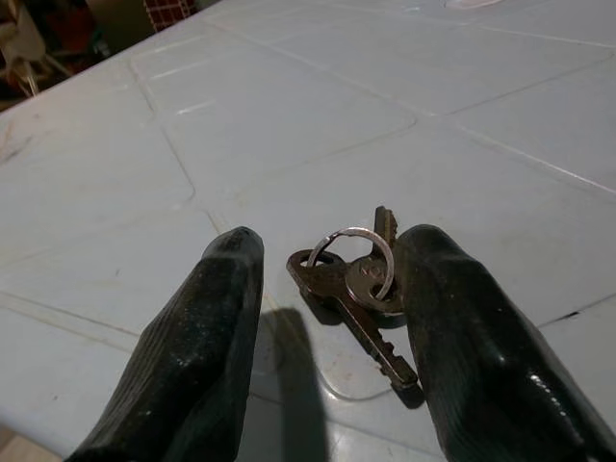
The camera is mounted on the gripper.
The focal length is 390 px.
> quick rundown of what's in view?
Some keys on a metal ring, a white tabletop, two dark gripper fingers, and some dim clutter in the top left corner.
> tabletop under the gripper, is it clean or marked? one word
Marked
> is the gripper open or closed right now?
The gripper is open, with a gap between its two fingers.
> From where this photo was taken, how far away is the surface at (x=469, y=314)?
Somewhere near 6.3 centimeters.
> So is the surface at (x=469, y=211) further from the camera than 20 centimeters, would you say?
No.
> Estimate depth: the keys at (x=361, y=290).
It's roughly 10.5 centimeters from the lens.
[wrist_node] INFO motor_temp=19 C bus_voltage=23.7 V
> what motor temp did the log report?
19 C
